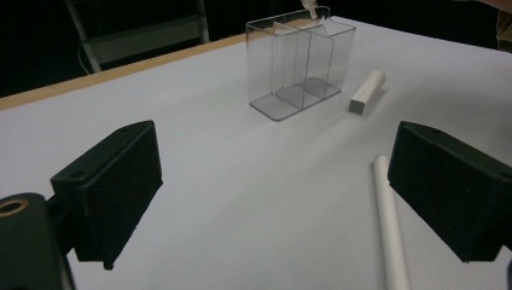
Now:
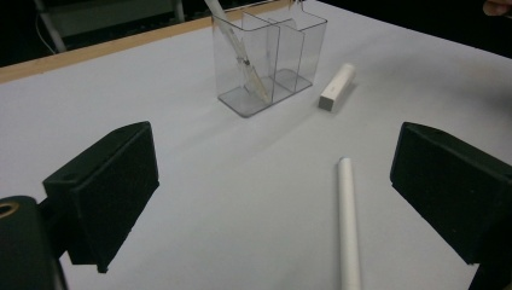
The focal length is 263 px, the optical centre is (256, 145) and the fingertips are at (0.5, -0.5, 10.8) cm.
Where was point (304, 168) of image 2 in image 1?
[339, 167]
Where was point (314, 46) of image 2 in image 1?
[343, 55]
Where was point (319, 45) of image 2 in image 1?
[347, 53]
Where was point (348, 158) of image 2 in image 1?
[384, 156]
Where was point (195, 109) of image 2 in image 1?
[227, 115]
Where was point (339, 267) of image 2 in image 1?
[383, 265]
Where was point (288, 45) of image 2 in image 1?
[317, 54]
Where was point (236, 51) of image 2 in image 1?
[268, 58]
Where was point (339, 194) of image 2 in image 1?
[377, 190]
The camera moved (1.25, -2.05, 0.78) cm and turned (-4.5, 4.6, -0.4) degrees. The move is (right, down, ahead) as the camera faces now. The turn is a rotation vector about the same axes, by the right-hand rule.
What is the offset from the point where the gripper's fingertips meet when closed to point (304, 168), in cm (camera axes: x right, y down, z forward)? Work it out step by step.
Match in image 1: (339, 167)
Lens distortion: small
Corrected for the turn = (339, 167) rotated by (4.5, -4.6, 0.4) degrees = (316, 147)
Parallax in y = 147 − 168 = -21 px
Pixels from centre = 147 − 145 = 2 px
Depth = (focal length × move down − pixels from centre × move ahead) ÷ parallax = (263 × (-2.05) − 2 × 0.78) ÷ (-21) = (-539.15 − 1.56) ÷ (-21) = -540.71 ÷ (-21) = 25.7 cm
Right of the camera = (x − centre x) × depth ÷ focal length = (304 − 256) × 25.7 ÷ 263 = 4.7 cm
Down from the camera = (y − centre y) × depth ÷ focal length = (168 − 145) × 25.7 ÷ 263 = 2.2 cm
Offset = (right, down, depth) − fingertips = (4.7, 2.2, 25.7) − (0.5, -0.5, 10.8) = (4.2, 2.7, 14.9) cm
Between the fingers? no
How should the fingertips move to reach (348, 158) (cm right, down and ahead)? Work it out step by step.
Match in image 1: (384, 156)
Lens distortion: small
Corrected for the turn = (384, 156) rotated by (4.5, -4.6, 0.4) degrees = (359, 136)
Parallax in y = 136 − 158 = -22 px
Pixels from centre = 136 − 145 = -9 px
Depth = (focal length × move down − pixels from centre × move ahead) ÷ parallax = (263 × (-2.05) − (-9) × 0.78) ÷ (-22) = (-539.15 − (-7.02)) ÷ (-22) = -532.13 ÷ (-22) = 24.2 cm
Right of the camera = (x − centre x) × depth ÷ focal length = (348 − 256) × 24.2 ÷ 263 = 8.5 cm
Down from the camera = (y − centre y) × depth ÷ focal length = (158 − 145) × 24.2 ÷ 263 = 1.2 cm
Offset = (right, down, depth) − fingertips = (8.5, 1.2, 24.2) − (0.5, -0.5, 10.8) = (8.0, 1.7, 13.4) cm
Between the fingers? no
